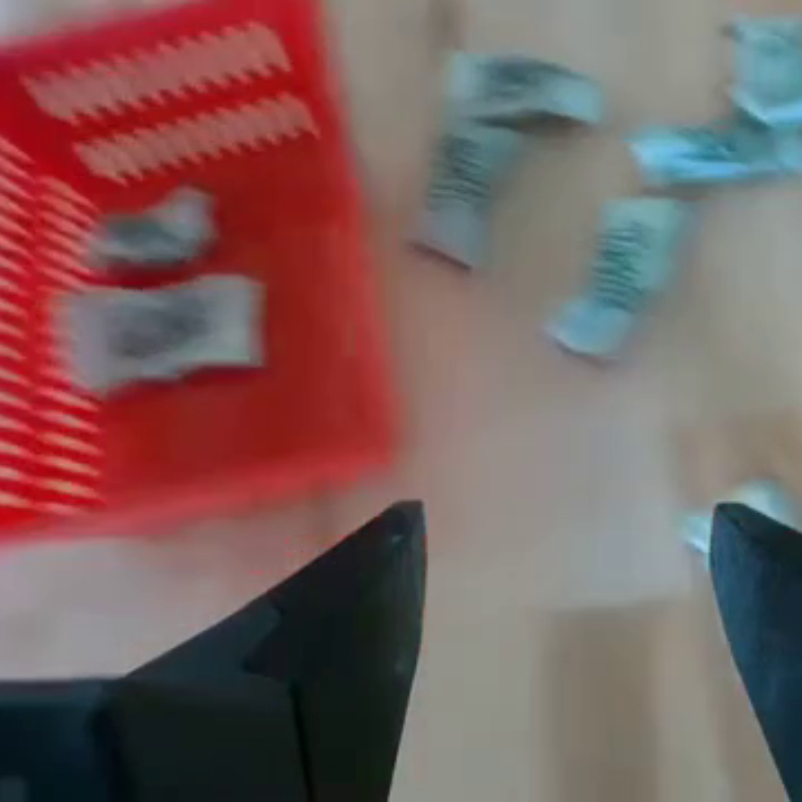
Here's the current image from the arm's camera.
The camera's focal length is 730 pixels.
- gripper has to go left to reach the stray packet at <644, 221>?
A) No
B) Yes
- A
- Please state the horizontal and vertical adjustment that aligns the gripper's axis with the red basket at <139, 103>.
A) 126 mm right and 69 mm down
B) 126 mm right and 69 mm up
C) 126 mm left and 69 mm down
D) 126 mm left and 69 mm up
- D
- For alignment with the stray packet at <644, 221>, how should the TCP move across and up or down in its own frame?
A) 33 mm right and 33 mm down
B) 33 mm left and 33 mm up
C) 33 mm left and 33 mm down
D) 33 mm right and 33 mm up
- D
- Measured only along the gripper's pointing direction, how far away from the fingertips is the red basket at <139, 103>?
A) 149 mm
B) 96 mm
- A
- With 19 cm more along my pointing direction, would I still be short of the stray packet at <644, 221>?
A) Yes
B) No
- B
